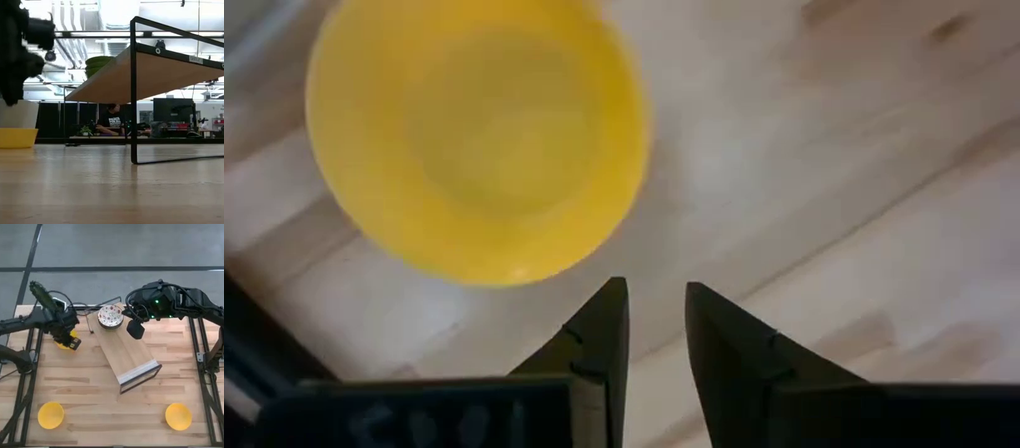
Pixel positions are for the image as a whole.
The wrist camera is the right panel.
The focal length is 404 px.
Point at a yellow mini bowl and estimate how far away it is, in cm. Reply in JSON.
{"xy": [479, 139], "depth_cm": 18.0}
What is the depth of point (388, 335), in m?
0.21
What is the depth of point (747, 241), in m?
0.22
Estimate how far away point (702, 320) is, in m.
0.09
